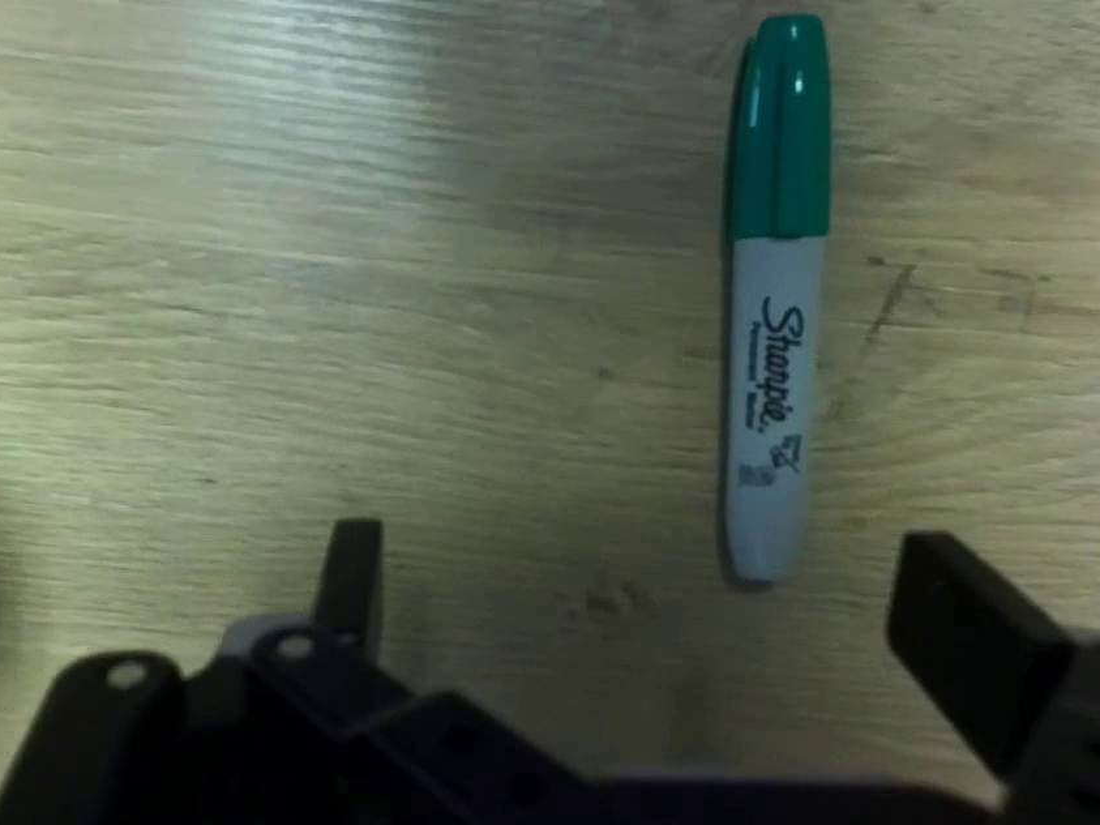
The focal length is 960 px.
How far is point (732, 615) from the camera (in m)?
0.259
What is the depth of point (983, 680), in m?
0.132
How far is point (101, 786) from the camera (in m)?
0.092
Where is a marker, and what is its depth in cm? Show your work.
Position in the image: (782, 108)
Endpoints: (731, 298), (819, 299)
Span in pixels = √((819 − 731)² + (299 − 298)²) = 88 px
Actual span ≈ 2.0 cm
Distance from the camera = focal length × actual span / span in pixels = 960 × 2.0 / 88 = 21.8 cm
